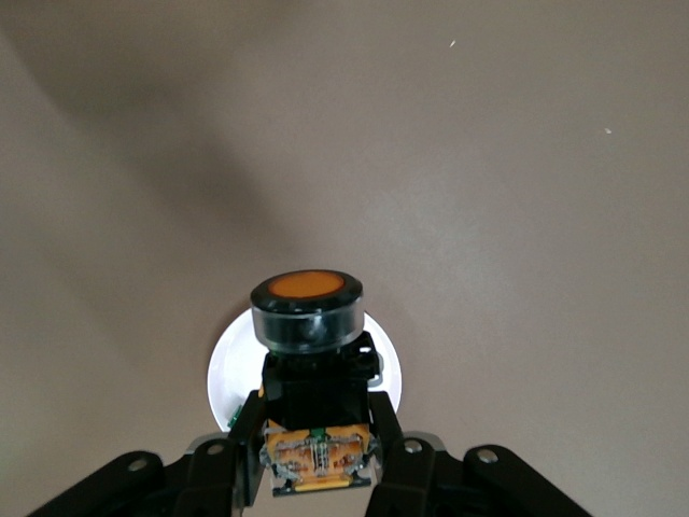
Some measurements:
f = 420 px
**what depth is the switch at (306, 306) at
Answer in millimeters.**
Its depth is about 123 millimeters.

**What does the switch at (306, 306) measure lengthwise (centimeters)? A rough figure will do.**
7 centimeters or so.

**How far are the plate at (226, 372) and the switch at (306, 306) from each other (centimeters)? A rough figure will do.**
approx 31 centimeters

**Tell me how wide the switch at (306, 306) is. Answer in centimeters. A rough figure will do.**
roughly 3 centimeters

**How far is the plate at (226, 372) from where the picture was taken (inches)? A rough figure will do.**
Close to 16 inches.

